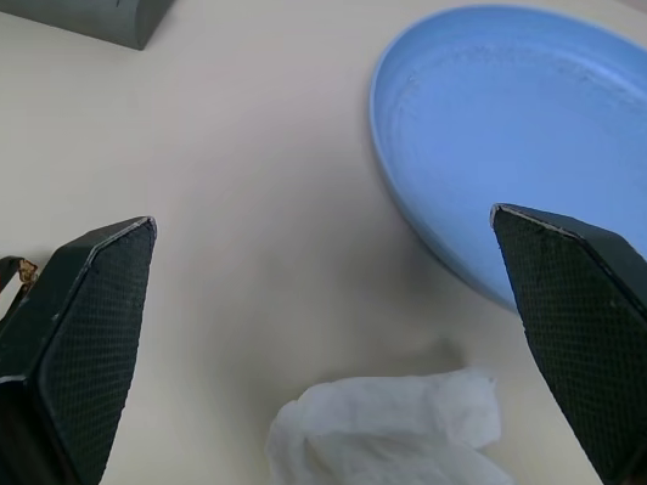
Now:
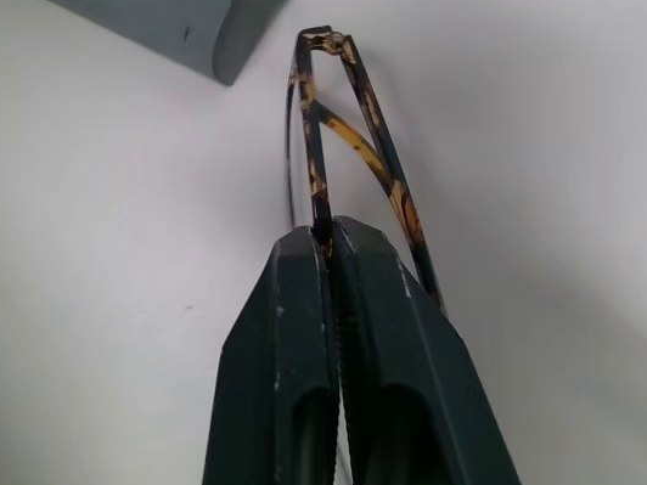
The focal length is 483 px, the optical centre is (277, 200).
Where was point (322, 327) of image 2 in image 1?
on the gripper
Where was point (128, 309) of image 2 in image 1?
out of view
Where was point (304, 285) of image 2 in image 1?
on the gripper
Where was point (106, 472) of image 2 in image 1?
out of view
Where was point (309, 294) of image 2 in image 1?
on the gripper
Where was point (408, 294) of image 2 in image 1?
on the gripper
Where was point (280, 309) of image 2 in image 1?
on the gripper
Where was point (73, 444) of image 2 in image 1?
out of view
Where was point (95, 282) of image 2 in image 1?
out of view
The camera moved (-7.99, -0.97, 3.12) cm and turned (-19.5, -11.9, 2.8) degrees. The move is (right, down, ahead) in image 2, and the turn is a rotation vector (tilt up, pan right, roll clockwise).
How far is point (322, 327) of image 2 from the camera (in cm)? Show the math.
Same point in image 1: it moves with the camera, so can't triangulate
Depth by eye: about 6.3 cm
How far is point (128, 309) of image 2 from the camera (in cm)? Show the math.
Same point in image 1: out of view, so can't triangulate
Depth by eye: about 13.8 cm
